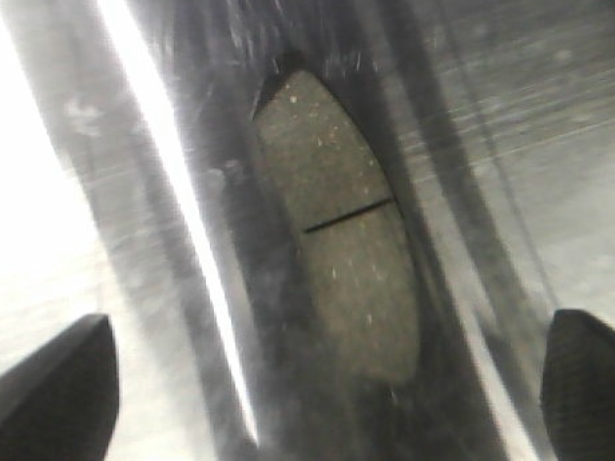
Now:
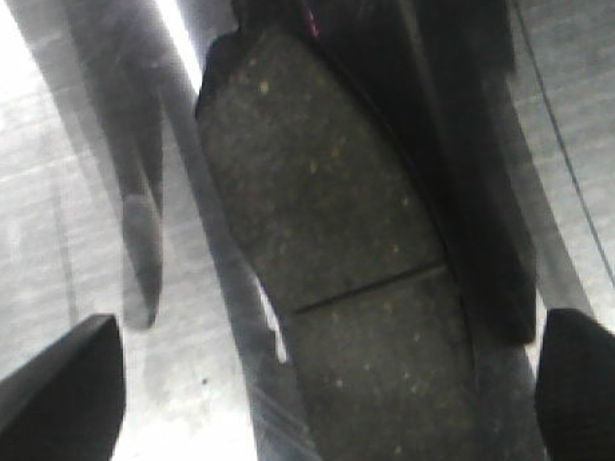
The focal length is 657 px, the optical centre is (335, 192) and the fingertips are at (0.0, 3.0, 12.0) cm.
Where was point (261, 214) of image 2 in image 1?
[290, 170]
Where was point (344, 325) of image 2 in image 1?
[336, 237]
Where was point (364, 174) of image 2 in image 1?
[347, 146]
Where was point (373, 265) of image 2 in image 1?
[353, 200]
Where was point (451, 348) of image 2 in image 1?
[399, 250]
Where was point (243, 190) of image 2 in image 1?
[280, 156]
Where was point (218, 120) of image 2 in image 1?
[267, 117]
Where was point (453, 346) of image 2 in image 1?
[400, 249]
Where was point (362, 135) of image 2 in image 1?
[346, 125]
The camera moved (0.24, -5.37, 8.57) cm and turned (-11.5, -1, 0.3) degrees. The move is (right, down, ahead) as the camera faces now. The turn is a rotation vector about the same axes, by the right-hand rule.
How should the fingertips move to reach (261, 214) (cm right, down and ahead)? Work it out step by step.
Same point in image 1: (290, 170)
Lens distortion: small
With the camera's turn undone = (290, 170) rotated by (11.5, 1, -0.3) degrees = (300, 36)
Disparity in y = 36 - 214 = -178 px
Pixels from centre = 36 - 192 = -156 px
Depth = (focal length * move down - pixels from centre * move ahead) / disparity = (657 * (-5.37) - (-156) * 8.57) / (-178) = (-3528.09 - (-1336.92)) / (-178) = -2191.17 / (-178) = 12.3 cm
Right of the camera = (x - centre x) * depth / focal length = (261 - 335) * 12.3 / 657 = -1.4 cm
Down from the camera = (y - centre y) * depth / focal length = (214 - 192) * 12.3 / 657 = 0.4 cm
Offset = (right, down, depth) - fingertips = (-1.4, 0.4, 12.3) - (0.0, 3.0, 12.0) = (-1.4, -2.6, 0.3) cm
Between the fingers? no
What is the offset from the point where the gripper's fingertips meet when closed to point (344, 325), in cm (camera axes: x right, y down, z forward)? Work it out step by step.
Same point in image 1: (336, 237)
Lens distortion: small
With the camera's turn undone = (336, 237) rotated by (11.5, 1, -0.3) degrees = (347, 105)
Disparity in y = 105 - 325 = -220 px
Pixels from centre = 105 - 192 = -87 px
Depth = (focal length * move down - pixels from centre * move ahead) / disparity = (657 * (-5.37) - (-87) * 8.57) / (-220) = (-3528.09 - (-745.59)) / (-220) = -2782.5 / (-220) = 12.6 cm
Right of the camera = (x - centre x) * depth / focal length = (344 - 335) * 12.6 / 657 = 0.2 cm
Down from the camera = (y - centre y) * depth / focal length = (325 - 192) * 12.6 / 657 = 2.6 cm
Offset = (right, down, depth) - fingertips = (0.2, 2.6, 12.6) - (0.0, 3.0, 12.0) = (0.2, -0.4, 0.6) cm
Between the fingers? maybe
